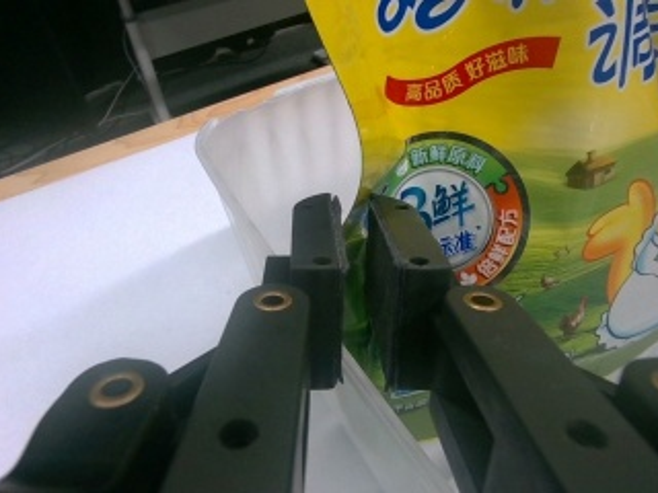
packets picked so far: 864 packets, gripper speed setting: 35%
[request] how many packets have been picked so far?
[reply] 864 packets have been picked so far.
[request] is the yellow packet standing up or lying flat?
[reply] It looks to be standing roughly upright, with a slight tilt.
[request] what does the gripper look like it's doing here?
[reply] It looks to be gripping or about to grip a yellow and green packet at the edge of a translucent white container.
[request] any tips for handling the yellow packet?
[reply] Grip it gently but firmly, since the packaging looks flexible and could crumple or slip.
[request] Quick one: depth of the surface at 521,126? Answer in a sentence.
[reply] Its depth is about 10.5 cm.
